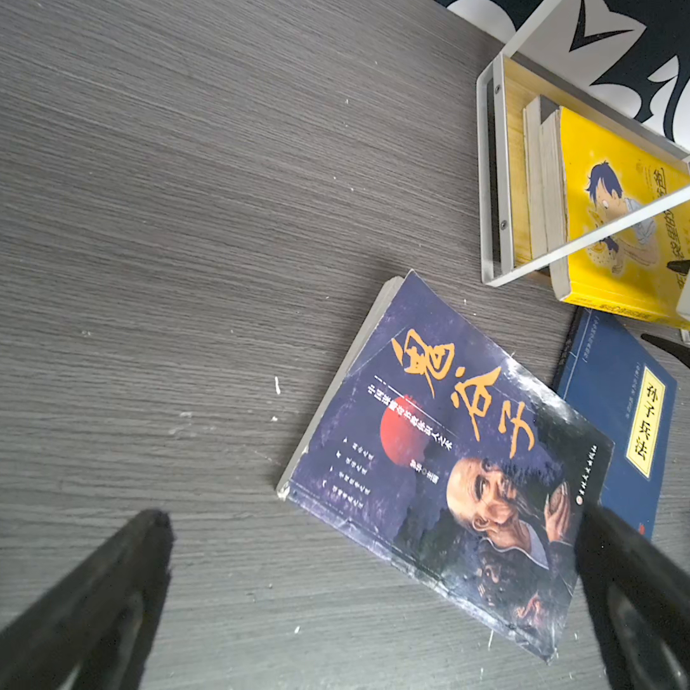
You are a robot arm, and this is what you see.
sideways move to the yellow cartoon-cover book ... Right: 195mm
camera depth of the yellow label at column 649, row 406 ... 396mm
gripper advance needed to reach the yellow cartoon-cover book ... 238mm
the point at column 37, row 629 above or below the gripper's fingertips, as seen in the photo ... Below
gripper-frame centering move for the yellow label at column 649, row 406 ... Right: 262mm, down: 177mm
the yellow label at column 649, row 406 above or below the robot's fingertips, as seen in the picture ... Above
